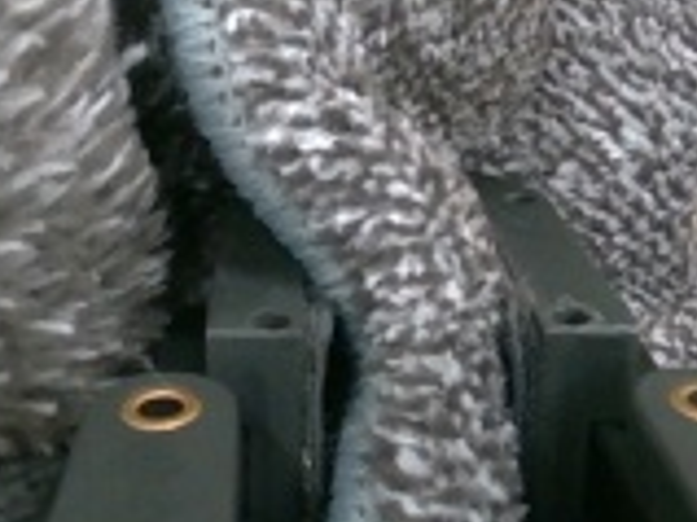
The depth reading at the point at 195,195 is 3 in.
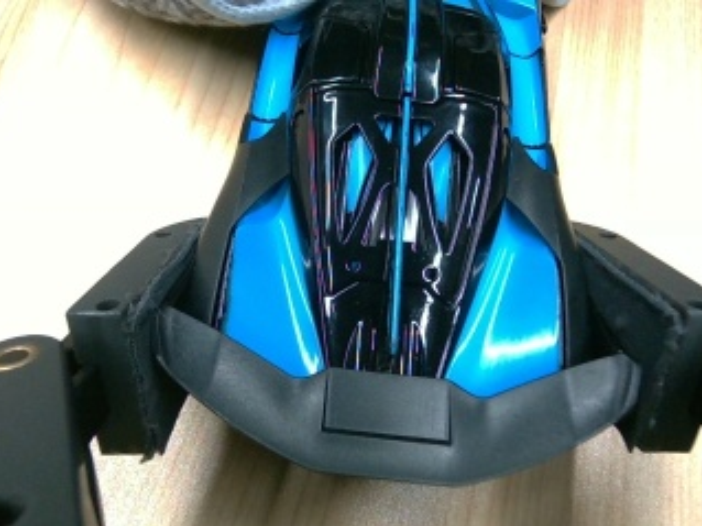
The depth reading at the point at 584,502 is 4 in.
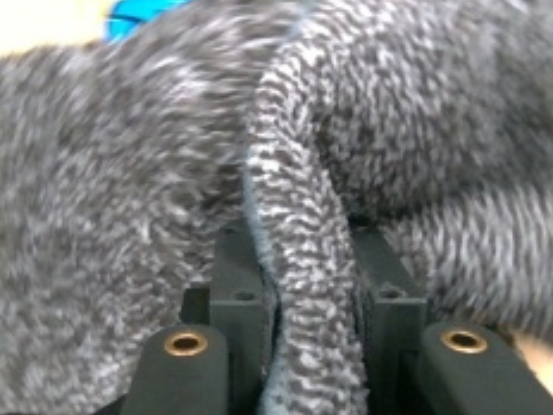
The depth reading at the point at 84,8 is 7 in.
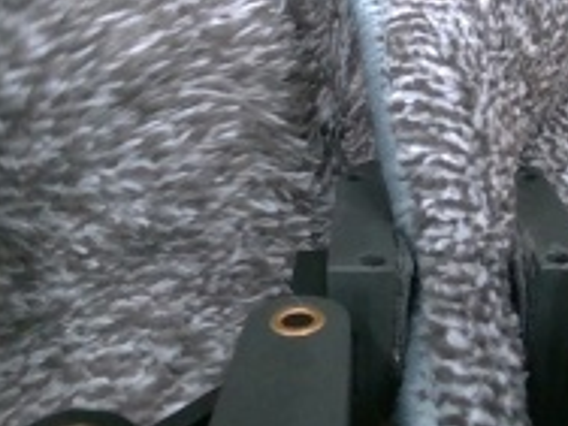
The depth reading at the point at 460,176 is 3 in.
